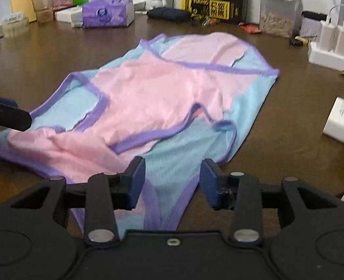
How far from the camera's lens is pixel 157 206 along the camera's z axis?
203mm

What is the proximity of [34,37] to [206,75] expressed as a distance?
0.55 m

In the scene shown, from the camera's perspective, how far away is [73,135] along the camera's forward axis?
0.24 meters

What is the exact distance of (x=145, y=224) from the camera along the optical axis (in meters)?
0.19

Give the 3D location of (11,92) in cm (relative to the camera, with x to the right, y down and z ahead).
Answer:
(-27.2, -7.0, 34.8)

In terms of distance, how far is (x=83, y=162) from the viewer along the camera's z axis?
8.96 inches

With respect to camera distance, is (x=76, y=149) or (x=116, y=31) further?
(x=116, y=31)

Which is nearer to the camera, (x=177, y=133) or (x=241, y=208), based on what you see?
(x=241, y=208)

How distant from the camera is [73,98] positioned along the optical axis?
0.33 m

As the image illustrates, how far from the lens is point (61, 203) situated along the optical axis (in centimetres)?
7.6

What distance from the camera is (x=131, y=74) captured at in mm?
363

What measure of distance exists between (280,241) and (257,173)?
0.18 meters

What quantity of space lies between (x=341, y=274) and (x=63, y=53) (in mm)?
565

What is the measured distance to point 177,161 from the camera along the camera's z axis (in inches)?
9.50

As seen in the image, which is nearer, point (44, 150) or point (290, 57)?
point (44, 150)

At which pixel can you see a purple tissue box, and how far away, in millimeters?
[108, 13], 596 millimeters

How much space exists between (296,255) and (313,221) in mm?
16

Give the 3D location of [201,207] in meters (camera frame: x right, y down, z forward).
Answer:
(0.025, 0.057, 0.203)
